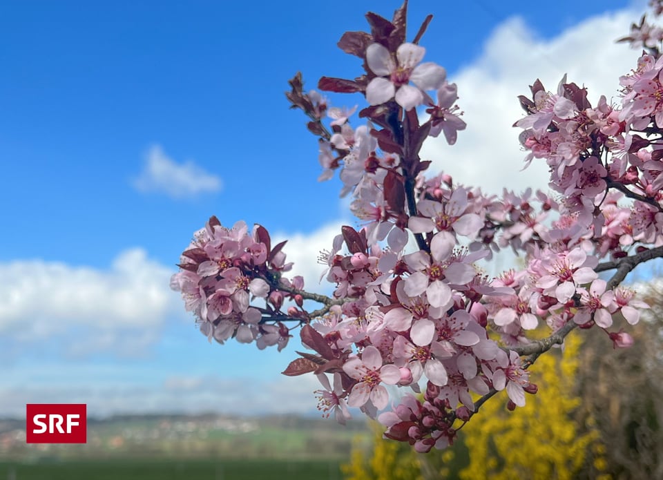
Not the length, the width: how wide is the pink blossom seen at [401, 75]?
0.021 m.

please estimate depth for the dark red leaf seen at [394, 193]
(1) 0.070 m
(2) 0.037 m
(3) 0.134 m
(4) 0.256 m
4

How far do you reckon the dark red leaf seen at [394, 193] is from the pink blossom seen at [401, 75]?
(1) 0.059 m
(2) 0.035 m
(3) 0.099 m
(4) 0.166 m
2

